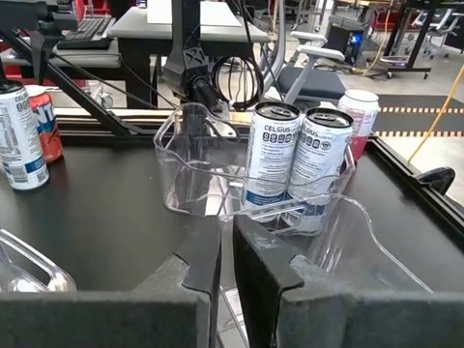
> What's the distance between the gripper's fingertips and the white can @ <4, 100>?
I estimate 41.7 centimetres.
